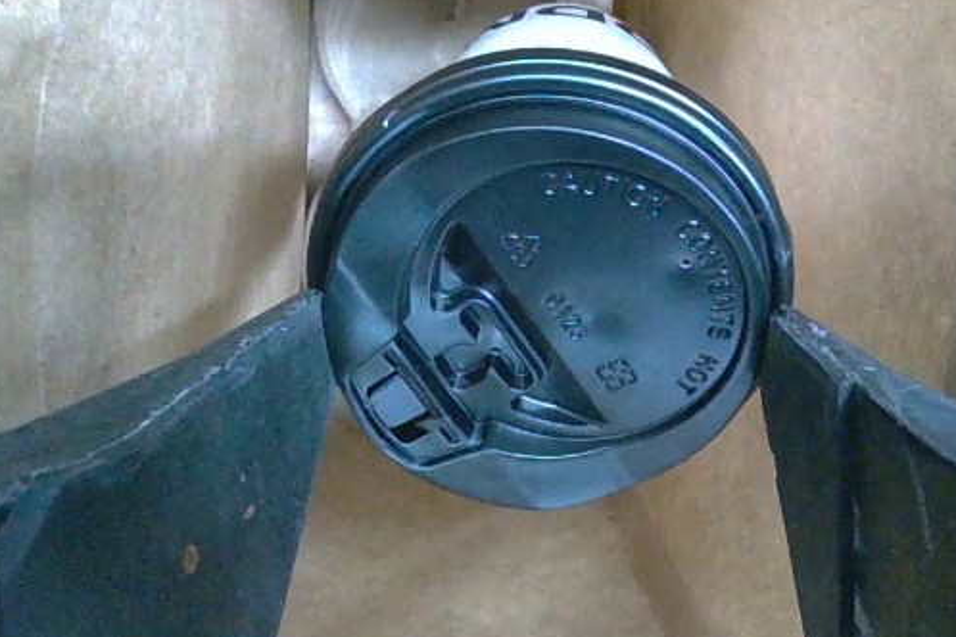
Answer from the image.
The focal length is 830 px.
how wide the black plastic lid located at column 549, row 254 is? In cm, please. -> about 7.9 cm
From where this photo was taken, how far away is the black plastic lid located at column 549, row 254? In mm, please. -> about 135 mm
